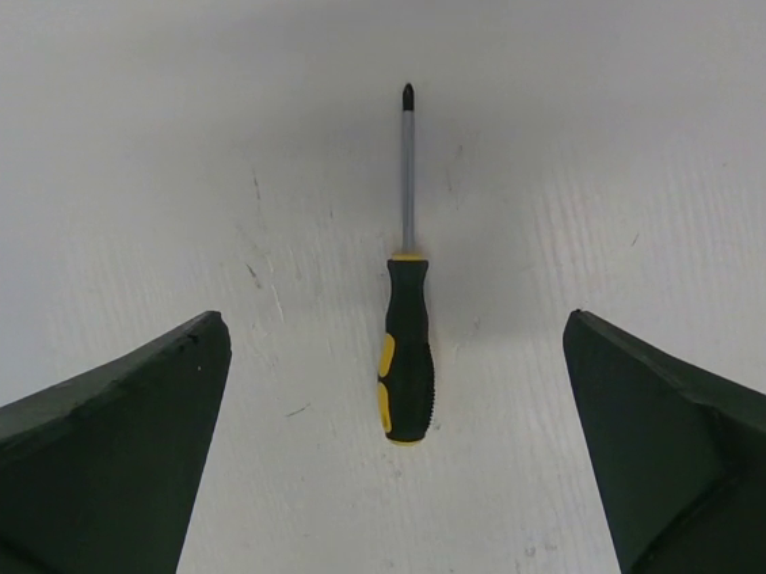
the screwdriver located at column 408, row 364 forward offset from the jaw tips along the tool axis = 4.4 centimeters
